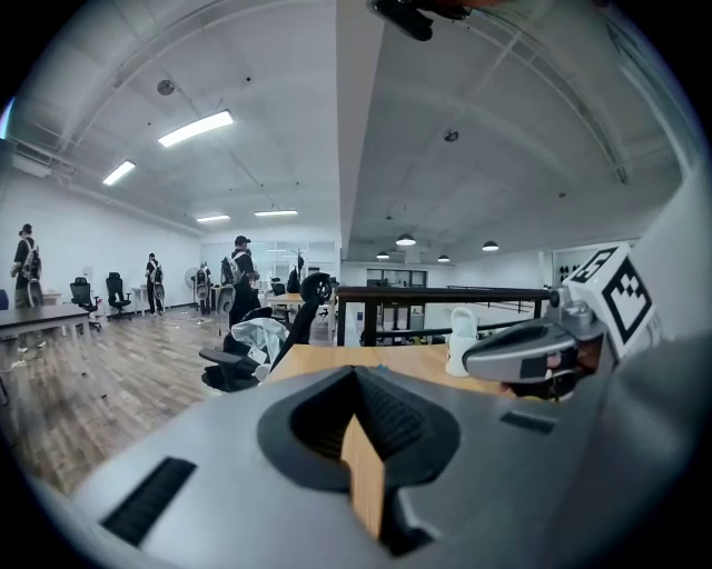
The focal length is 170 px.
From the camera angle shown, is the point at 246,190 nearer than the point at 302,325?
No

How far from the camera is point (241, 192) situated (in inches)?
159.60

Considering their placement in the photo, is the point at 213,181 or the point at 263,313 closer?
the point at 263,313

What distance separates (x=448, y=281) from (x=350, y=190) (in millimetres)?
7220

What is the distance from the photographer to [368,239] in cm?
688.2

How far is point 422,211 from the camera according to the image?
5.196 metres

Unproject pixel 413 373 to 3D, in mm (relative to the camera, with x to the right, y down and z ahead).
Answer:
(187, 291, 479)

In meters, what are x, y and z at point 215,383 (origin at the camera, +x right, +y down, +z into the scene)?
(-0.816, 0.594, 0.724)

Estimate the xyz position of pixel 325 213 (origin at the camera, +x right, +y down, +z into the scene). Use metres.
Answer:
(-0.914, -2.169, 4.990)

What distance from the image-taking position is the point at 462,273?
6.908 metres

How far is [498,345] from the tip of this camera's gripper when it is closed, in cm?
13.1

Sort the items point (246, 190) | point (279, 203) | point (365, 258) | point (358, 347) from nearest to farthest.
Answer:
point (358, 347), point (246, 190), point (279, 203), point (365, 258)

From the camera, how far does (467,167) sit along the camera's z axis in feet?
9.156

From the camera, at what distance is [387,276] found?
23.857 feet

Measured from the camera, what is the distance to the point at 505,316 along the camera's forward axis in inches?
181.93

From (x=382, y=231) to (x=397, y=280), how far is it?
7.314 ft

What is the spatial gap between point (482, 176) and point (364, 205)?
3.337 meters

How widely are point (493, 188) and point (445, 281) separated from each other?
494.9cm

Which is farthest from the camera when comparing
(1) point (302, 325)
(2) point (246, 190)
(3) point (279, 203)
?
(3) point (279, 203)

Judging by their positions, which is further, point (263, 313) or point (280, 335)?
point (263, 313)

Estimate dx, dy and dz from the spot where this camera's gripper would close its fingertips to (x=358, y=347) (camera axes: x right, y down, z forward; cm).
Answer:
(1.0, 23.2, 60.2)

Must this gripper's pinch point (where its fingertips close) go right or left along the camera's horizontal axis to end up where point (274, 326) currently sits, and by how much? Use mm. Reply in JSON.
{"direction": "left", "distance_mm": 585}

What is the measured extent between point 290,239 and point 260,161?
103.22 inches

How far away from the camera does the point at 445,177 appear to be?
3290 millimetres

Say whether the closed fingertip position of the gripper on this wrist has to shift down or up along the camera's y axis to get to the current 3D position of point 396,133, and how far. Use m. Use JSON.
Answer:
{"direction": "up", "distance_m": 2.588}

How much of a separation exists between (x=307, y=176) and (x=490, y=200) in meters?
5.232

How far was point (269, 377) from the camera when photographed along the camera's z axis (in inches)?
16.56
